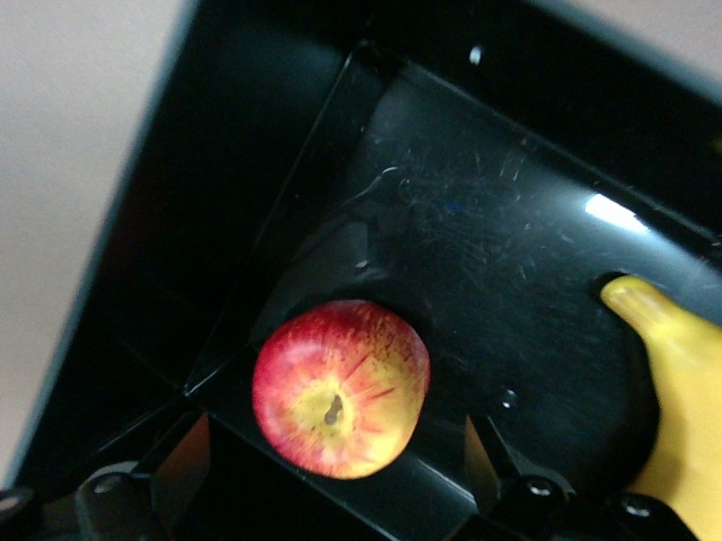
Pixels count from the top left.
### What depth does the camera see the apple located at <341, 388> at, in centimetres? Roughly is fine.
16cm

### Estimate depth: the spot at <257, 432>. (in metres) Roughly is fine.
0.25m

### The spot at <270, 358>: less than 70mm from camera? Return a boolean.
false

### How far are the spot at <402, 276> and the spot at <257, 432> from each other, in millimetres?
127mm

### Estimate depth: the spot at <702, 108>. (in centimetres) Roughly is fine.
10cm

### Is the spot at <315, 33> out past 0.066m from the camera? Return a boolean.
true

